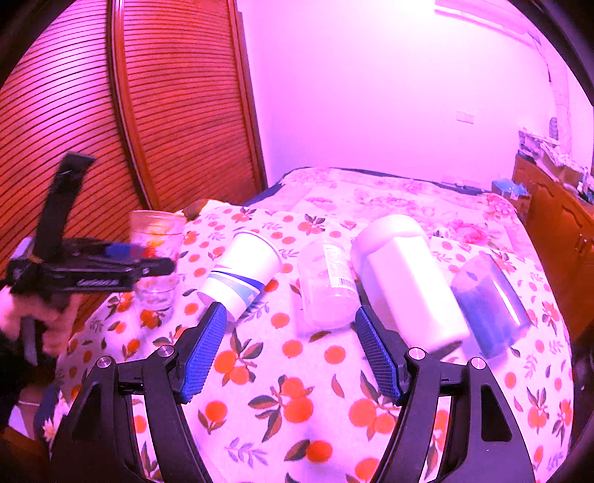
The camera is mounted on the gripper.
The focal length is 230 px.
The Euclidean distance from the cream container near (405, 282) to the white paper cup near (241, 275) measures 0.152 m.
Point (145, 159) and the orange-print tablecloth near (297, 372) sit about 0.796 m from each other.
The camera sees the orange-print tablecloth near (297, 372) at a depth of 0.186 m.
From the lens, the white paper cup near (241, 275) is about 0.224 m away.
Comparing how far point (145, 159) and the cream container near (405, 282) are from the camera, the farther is point (145, 159).
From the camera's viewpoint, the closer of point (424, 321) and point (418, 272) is point (424, 321).
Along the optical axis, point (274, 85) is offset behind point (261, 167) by 0.469 m.
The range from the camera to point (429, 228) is 0.795 m.
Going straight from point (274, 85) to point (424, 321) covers 2.304 m.
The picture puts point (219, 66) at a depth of 0.808 m.
